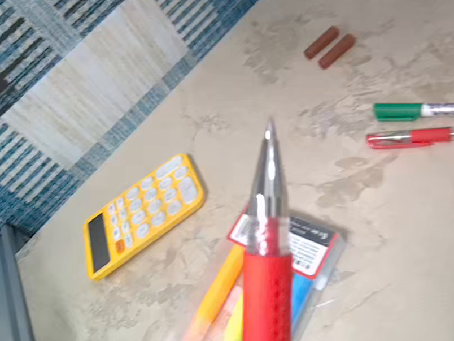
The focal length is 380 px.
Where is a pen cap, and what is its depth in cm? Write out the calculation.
Location: (388, 110)
Opposite edges: (374, 112), (421, 112)
Apparent size = 421 - 374 = 47 px
Real size: about 3.8 cm
Depth = focal length * real size / apparent size = 380 * 3.8 / 47 = 30.7 cm
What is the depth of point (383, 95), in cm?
35.2
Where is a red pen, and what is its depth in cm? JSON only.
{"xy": [267, 259], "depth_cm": 7.4}
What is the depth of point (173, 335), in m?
0.320
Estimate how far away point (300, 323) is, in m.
0.274
